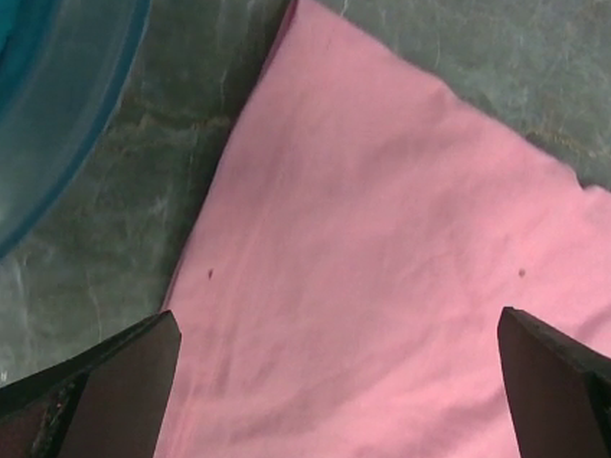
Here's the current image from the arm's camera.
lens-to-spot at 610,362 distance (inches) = 3.9
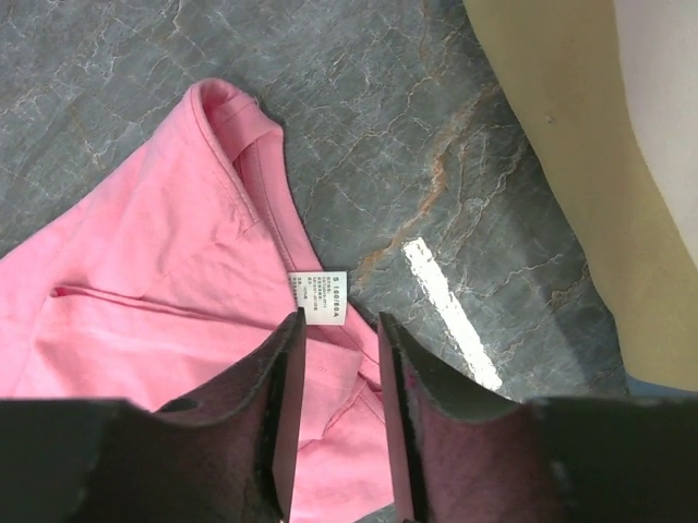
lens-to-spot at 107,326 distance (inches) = 9.5
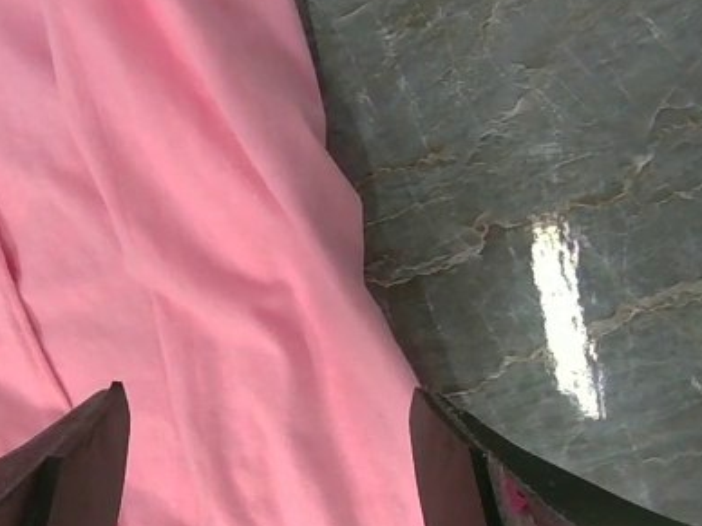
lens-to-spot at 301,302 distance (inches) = 8.6
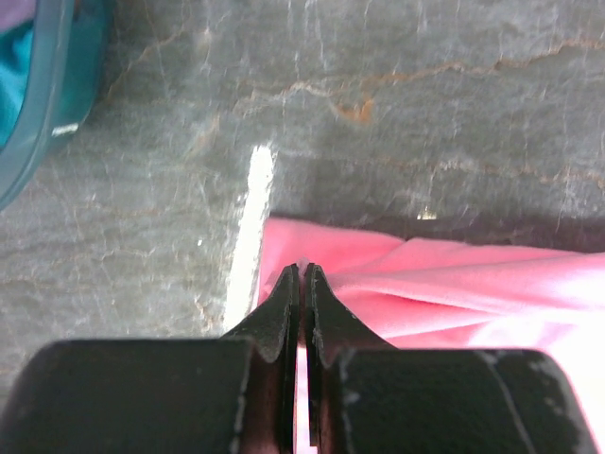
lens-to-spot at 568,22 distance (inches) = 6.6
